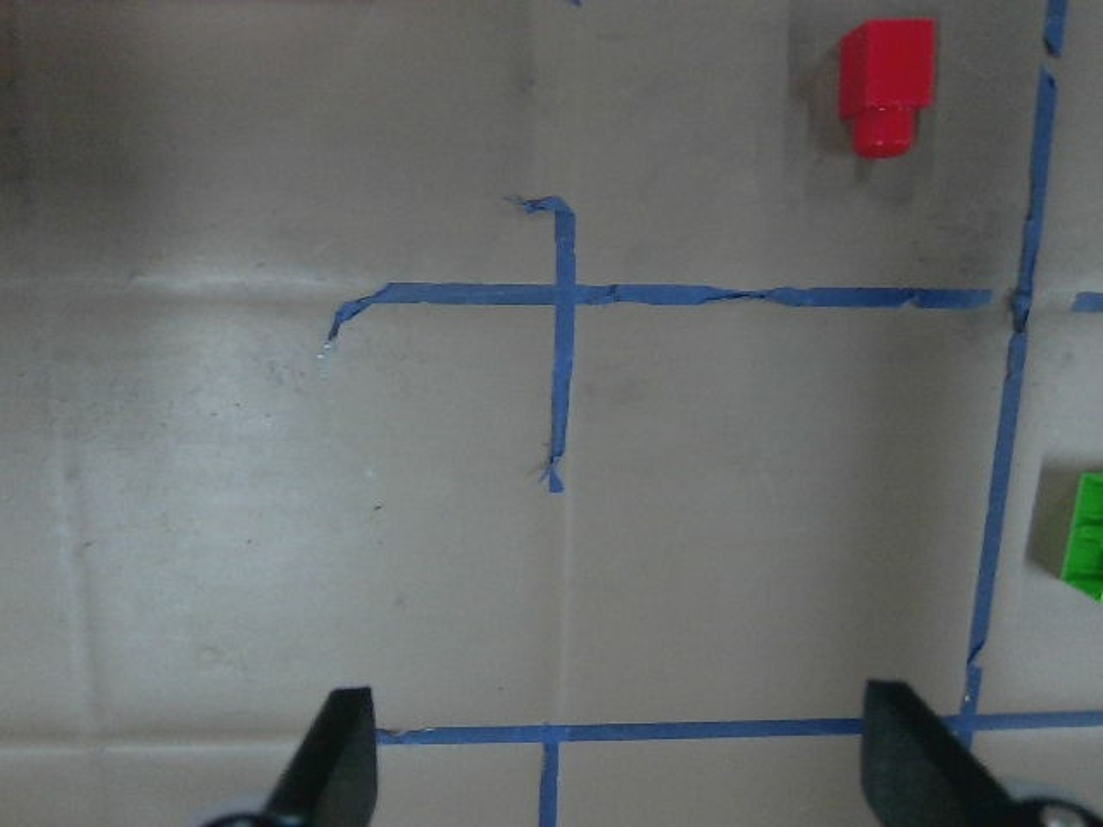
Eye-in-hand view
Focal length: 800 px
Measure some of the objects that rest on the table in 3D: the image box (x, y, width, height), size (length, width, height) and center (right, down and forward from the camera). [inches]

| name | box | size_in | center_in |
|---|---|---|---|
| red toy block | [839, 19, 97, 140] | [2.3, 1.3, 1.3] | [6.0, -5.9, 14.7] |

